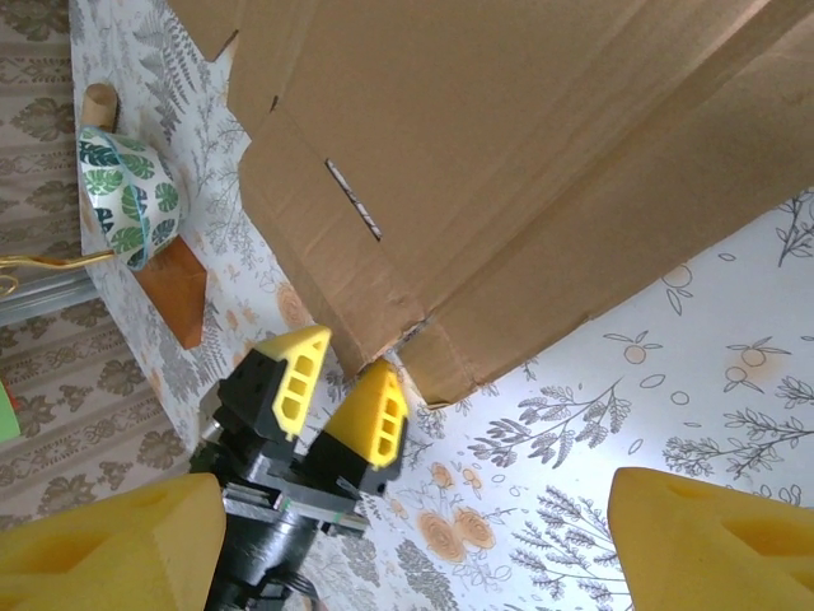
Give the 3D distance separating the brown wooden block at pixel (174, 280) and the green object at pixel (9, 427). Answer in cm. 17.6 centimetres
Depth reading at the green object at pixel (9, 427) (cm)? 39.5 centimetres
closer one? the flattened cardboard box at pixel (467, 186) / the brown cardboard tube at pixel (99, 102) the flattened cardboard box
